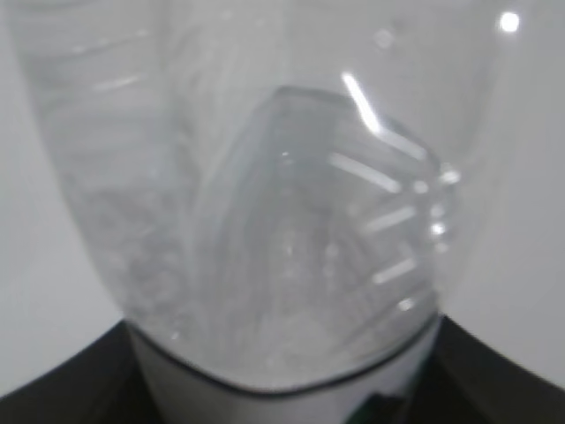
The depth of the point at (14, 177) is 0.300 m.
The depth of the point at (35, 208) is 0.319 m.
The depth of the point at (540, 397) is 0.064 m.
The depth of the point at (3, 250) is 0.297 m.
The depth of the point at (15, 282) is 0.304 m.
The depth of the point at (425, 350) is 0.083 m.
